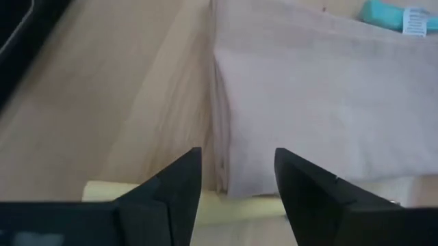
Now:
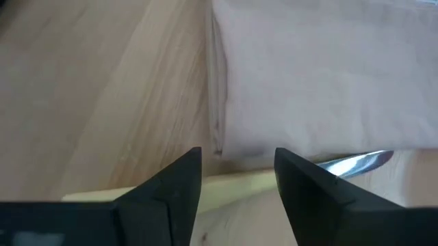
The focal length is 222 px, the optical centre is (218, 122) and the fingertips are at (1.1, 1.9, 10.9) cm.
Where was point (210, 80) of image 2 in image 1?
[214, 121]
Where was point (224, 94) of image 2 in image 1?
[228, 133]
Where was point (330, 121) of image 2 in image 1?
[330, 152]
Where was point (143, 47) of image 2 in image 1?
[153, 93]
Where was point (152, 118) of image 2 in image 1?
[163, 157]
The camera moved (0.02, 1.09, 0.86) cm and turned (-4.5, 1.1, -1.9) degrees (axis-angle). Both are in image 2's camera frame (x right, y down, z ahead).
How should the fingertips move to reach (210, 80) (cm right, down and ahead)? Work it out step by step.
Match in image 1: (214, 121)
Lens distortion: small
With the camera's turn undone = (214, 121) rotated by (4.5, -1.1, 1.9) degrees = (210, 103)
Shift in y = 103 − 80 = 23 px
Pixels from centre = 103 − 122 = -19 px
Depth = (focal length × move down − pixels from centre × move ahead) / shift = (222 × 1.09 − (-19) × 0.86) / 23 = (241.98 − (-16.34)) / 23 = 258.32 / 23 = 11.2 cm
Right of the camera = (x − centre x) × depth / focal length = (210 − 218) × 11.2 / 222 = -0.4 cm
Down from the camera = (y − centre y) × depth / focal length = (80 − 122) × 11.2 / 222 = -2.1 cm
Offset = (right, down, depth) − fingertips = (-0.4, -2.1, 11.2) − (1.1, 1.9, 10.9) = (-1.5, -4.0, 0.3) cm
Between the fingers? no
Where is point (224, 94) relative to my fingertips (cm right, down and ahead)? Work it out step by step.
Match in image 1: (228, 133)
Lens distortion: small
With the camera's turn undone = (228, 133) rotated by (4.5, -1.1, 1.9) degrees = (224, 116)
Shift in y = 116 − 94 = 22 px
Pixels from centre = 116 − 122 = -6 px
Depth = (focal length × move down − pixels from centre × move ahead) / shift = (222 × 1.09 − (-6) × 0.86) / 22 = (241.98 − (-5.16)) / 22 = 247.14 / 22 = 11.2 cm
Right of the camera = (x − centre x) × depth / focal length = (224 − 218) × 11.2 / 222 = 0.3 cm
Down from the camera = (y − centre y) × depth / focal length = (94 − 122) × 11.2 / 222 = -1.4 cm
Offset = (right, down, depth) − fingertips = (0.3, -1.4, 11.2) − (1.1, 1.9, 10.9) = (-0.8, -3.3, 0.3) cm
Between the fingers? no
